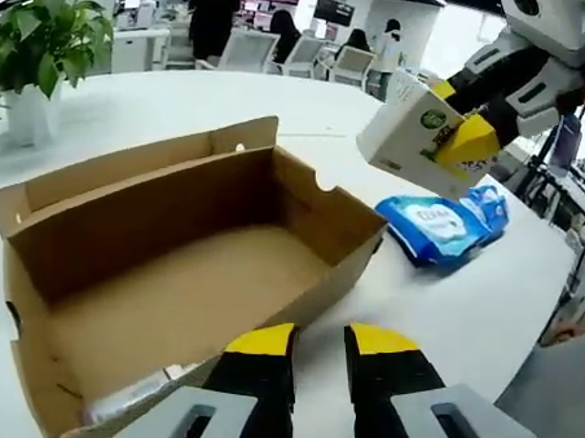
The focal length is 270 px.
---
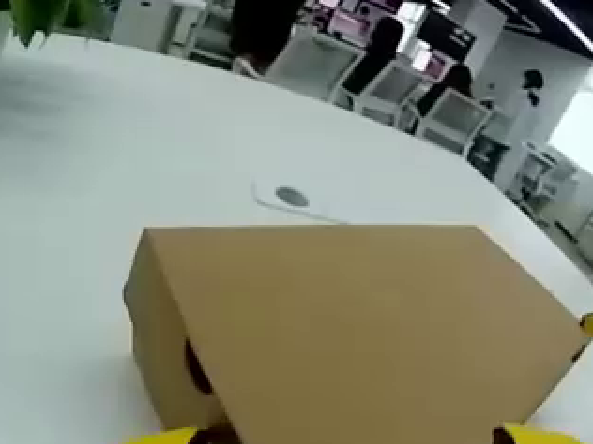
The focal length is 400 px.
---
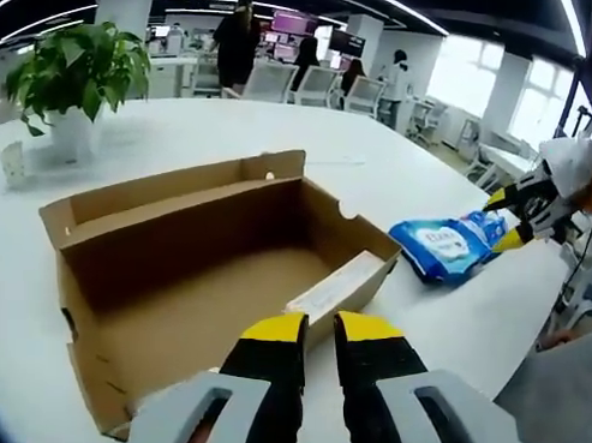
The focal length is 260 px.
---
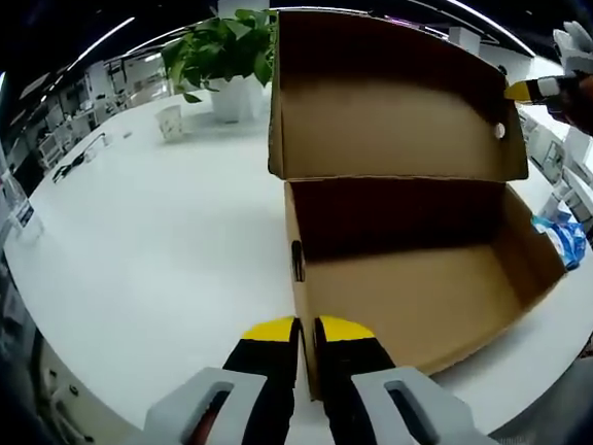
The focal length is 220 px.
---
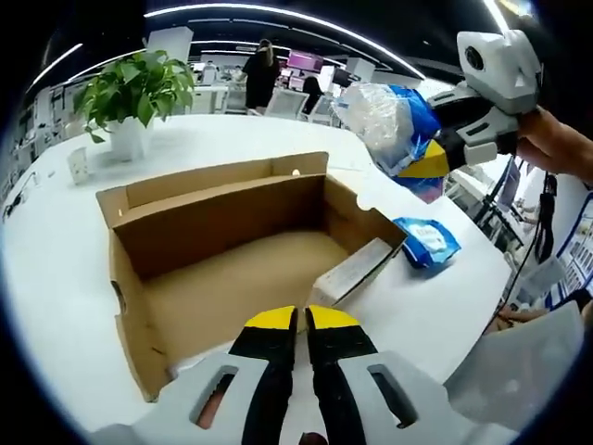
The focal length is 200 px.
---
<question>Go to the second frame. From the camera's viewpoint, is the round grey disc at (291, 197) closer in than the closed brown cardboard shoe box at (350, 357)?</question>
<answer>no</answer>
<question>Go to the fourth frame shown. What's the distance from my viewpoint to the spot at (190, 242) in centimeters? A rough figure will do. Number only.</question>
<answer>24</answer>
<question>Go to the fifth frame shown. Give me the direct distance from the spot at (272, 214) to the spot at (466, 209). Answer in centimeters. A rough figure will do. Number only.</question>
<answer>263</answer>
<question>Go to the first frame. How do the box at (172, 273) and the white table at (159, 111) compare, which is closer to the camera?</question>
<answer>box</answer>
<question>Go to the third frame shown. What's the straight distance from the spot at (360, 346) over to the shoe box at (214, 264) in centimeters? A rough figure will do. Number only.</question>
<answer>23</answer>
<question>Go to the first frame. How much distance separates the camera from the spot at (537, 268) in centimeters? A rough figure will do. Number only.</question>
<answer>35</answer>
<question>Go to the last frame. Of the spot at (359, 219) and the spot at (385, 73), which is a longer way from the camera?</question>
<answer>spot at (385, 73)</answer>
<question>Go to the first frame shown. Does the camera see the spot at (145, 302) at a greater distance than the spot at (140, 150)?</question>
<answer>no</answer>
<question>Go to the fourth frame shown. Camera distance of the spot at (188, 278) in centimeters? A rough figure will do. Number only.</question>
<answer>21</answer>
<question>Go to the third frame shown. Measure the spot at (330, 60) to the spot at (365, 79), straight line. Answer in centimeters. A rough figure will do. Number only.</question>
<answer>107</answer>
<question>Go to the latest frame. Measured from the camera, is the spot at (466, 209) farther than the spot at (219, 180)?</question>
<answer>yes</answer>
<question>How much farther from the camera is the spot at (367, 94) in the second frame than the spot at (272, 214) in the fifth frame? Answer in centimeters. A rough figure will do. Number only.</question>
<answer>228</answer>
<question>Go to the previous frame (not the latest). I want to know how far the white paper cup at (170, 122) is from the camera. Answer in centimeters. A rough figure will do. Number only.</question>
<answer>42</answer>
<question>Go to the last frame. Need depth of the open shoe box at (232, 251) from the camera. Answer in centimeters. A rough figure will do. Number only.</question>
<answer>25</answer>
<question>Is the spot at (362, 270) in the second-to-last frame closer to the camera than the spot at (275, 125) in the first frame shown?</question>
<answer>yes</answer>
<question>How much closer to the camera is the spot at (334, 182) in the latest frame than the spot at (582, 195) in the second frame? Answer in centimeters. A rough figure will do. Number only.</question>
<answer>378</answer>
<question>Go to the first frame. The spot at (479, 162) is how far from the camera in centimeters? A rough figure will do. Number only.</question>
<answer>18</answer>
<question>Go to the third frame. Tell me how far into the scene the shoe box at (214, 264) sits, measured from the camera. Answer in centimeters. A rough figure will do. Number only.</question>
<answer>29</answer>
